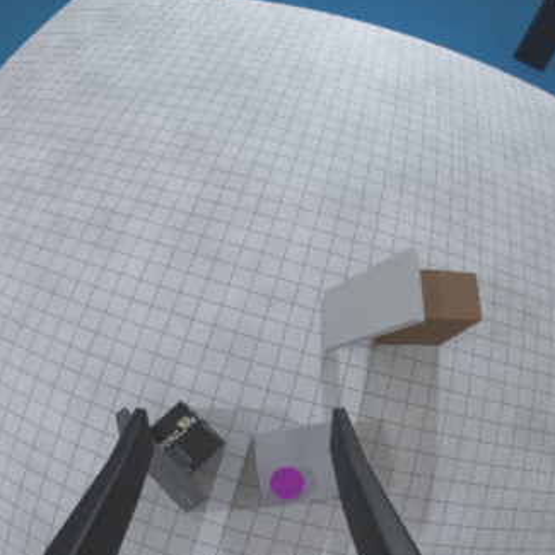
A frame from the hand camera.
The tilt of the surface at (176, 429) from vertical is 90°.
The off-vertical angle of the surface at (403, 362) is 90°.
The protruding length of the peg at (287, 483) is 0.4 inches.
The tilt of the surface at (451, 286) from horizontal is 0°.
